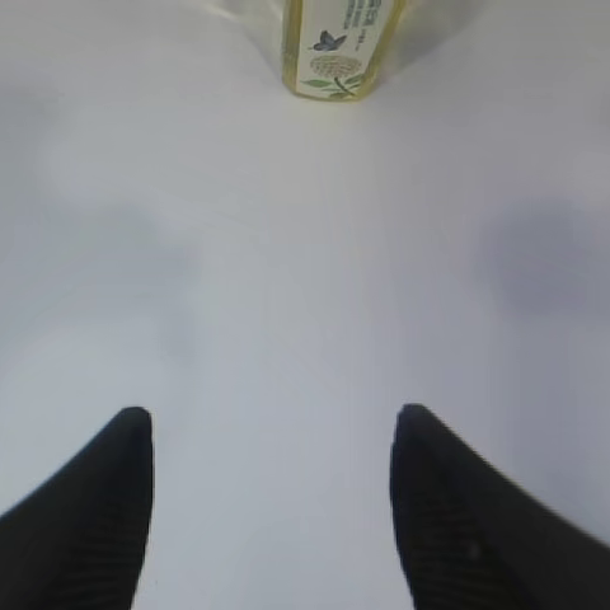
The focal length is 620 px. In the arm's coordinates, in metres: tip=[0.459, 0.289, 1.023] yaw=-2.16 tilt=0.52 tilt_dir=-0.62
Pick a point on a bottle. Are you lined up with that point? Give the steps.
Bottle: pixel (337, 38)
Where the gripper would land: (255, 404)
Error right in the image ≈ 0.039 m
Error up in the image ≈ 0.191 m
Image right, in the arm's axes = (cos(yaw), sin(yaw)) = (cos(-2.16), sin(-2.16)) = (-0.556, -0.831)
Image up, in the arm's axes = (-sin(yaw), cos(yaw)) = (0.831, -0.556)
Move = error right × image right + error up × image up = 0.039 × (-0.556, -0.831) + 0.191 × (0.831, -0.556) = (0.137, -0.139) m
New position = tip + move = (0.459, 0.289) + (0.137, -0.139) = (0.596, 0.150) m
Distance to move = √(0.137² + (-0.139)²) = 0.195 m
Lined up (within 0.02 m)? 0.195 ≥ 0.02, so no
